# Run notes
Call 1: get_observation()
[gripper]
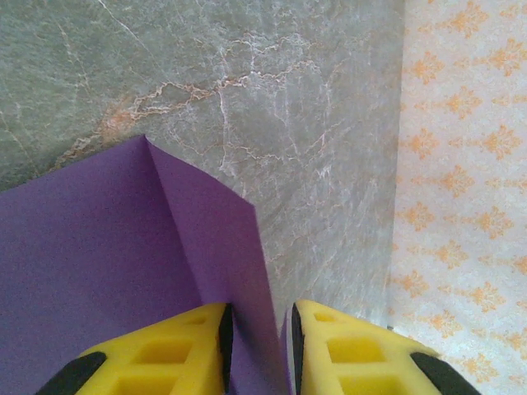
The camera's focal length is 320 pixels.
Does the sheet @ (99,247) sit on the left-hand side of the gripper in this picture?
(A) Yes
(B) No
A
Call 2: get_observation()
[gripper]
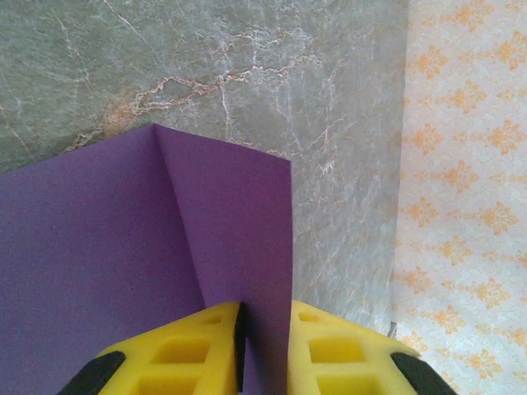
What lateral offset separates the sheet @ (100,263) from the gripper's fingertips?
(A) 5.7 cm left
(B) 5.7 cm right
A
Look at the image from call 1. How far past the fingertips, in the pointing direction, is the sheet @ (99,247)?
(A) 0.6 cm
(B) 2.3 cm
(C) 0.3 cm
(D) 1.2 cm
B
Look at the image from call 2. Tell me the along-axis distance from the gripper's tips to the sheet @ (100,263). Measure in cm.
2.0 cm
